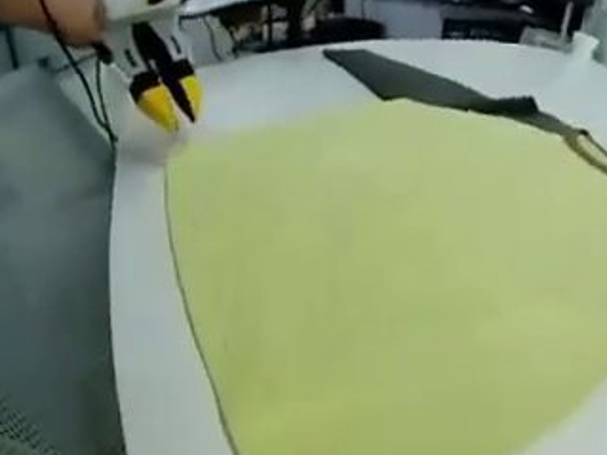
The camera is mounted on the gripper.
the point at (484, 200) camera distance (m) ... 0.28
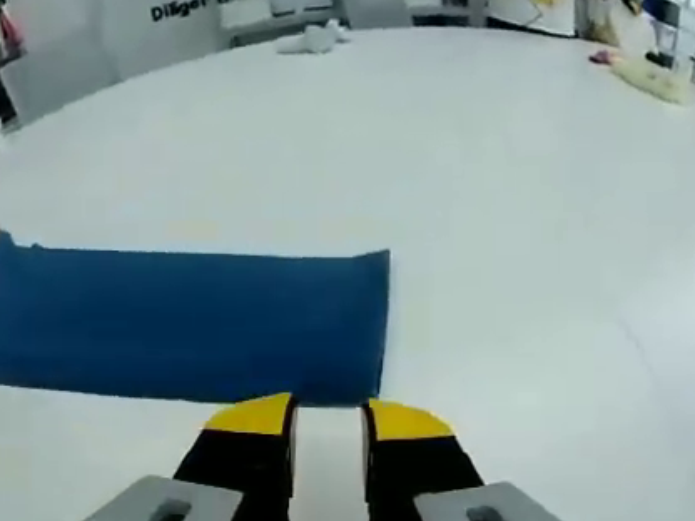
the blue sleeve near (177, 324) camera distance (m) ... 0.18
